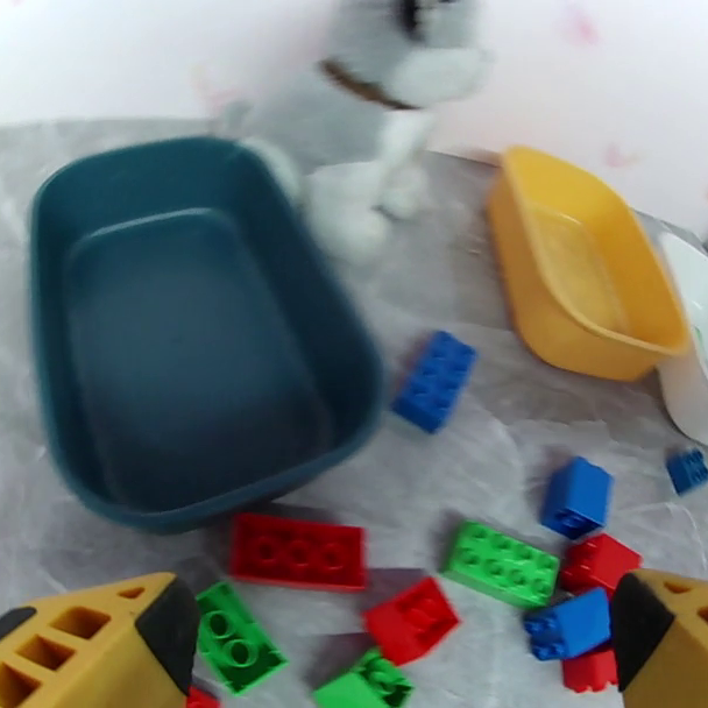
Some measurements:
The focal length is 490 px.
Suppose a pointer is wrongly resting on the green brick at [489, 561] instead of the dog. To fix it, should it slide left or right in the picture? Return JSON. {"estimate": "left"}
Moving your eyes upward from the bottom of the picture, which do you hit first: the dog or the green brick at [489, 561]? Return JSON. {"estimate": "the green brick"}
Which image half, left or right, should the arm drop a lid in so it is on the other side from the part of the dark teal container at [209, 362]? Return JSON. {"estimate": "right"}
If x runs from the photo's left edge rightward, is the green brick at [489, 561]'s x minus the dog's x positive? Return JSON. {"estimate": "yes"}
